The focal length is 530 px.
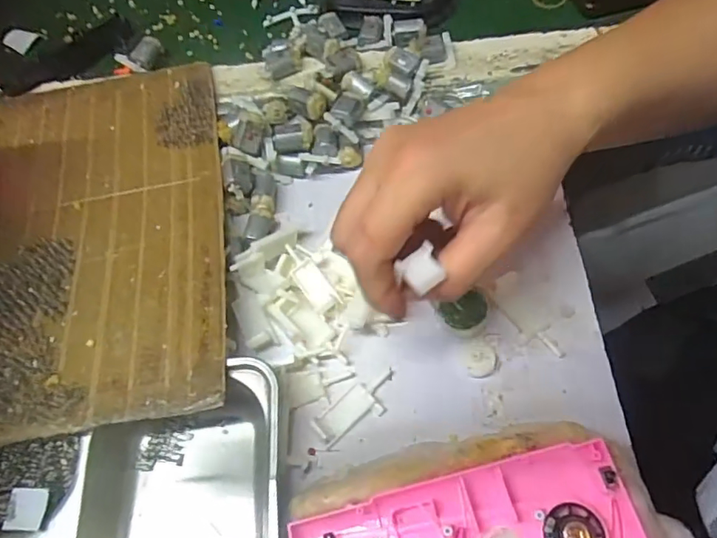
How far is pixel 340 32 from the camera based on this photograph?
45.8cm

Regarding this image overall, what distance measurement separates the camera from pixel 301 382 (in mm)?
333

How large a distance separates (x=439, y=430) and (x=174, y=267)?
7.61 inches

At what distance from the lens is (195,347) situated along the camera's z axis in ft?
0.989

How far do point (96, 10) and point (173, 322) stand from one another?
1.223 ft

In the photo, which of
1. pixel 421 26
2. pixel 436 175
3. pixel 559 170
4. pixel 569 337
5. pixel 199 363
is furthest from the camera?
pixel 421 26

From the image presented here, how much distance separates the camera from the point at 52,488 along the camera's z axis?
11.19 inches

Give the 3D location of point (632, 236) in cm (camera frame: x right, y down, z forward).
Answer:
(41.0, -4.9, 78.8)

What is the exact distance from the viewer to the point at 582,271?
351 millimetres

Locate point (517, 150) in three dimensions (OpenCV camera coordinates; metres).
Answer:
(0.067, -0.050, 0.221)

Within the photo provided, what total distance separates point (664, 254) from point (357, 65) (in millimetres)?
596

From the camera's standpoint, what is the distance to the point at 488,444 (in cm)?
26.9

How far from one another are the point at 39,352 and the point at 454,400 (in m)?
0.249

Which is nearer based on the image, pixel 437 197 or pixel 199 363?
pixel 437 197

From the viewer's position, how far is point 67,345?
1.016ft

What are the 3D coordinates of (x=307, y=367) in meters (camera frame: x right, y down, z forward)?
(-0.032, 0.063, 0.337)

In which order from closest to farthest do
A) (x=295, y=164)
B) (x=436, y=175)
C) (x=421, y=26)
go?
(x=436, y=175) → (x=295, y=164) → (x=421, y=26)

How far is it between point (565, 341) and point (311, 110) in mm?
243

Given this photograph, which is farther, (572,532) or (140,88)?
(140,88)

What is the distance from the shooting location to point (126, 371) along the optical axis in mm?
296

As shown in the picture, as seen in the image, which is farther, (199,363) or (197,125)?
(197,125)

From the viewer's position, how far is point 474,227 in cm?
22.8

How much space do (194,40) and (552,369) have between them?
16.12 inches
